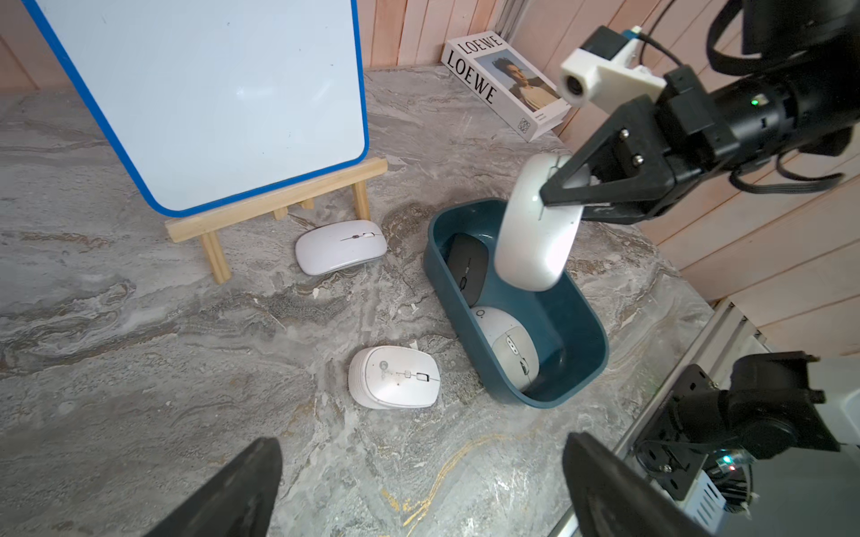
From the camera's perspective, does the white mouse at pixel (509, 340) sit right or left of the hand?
Right
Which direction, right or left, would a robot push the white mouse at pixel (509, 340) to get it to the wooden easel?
Left
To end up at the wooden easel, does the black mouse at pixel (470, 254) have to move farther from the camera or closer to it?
Closer
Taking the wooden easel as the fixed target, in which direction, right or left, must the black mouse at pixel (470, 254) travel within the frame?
Left
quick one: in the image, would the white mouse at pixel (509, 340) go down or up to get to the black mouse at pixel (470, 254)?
Up
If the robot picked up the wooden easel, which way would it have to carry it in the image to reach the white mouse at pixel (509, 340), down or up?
Down
